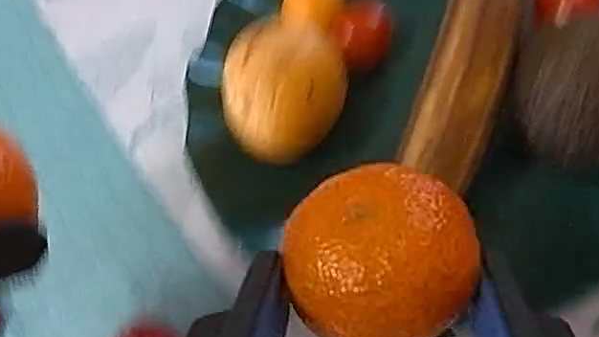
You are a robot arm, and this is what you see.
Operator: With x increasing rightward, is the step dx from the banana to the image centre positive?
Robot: No.
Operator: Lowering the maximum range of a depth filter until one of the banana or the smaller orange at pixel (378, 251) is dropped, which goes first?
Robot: The banana.
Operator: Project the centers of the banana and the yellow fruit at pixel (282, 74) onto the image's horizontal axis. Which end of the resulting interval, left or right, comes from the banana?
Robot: Right.
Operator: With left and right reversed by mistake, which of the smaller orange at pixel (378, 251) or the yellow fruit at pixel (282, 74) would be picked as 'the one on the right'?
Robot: The yellow fruit.
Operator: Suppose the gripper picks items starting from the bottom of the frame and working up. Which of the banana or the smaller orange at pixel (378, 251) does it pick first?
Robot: The smaller orange.
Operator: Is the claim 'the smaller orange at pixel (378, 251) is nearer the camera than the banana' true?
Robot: Yes.
